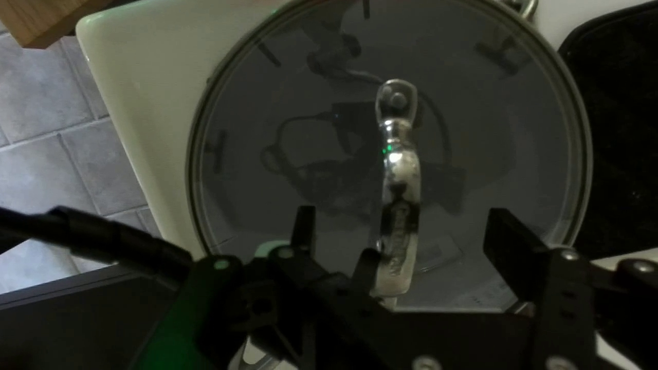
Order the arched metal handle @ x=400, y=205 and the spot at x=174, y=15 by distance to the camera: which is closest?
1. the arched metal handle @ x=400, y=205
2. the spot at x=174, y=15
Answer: 1.
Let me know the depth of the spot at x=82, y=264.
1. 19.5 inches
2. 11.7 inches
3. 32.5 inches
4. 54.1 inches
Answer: 4.
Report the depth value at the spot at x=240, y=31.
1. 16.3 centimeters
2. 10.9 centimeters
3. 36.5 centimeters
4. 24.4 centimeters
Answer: 4.
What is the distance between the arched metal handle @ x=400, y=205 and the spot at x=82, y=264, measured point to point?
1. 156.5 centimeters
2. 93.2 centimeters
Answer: 1.
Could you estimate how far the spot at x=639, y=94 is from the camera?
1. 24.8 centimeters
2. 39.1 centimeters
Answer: 1.
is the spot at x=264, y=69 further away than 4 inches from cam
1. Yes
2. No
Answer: 1.
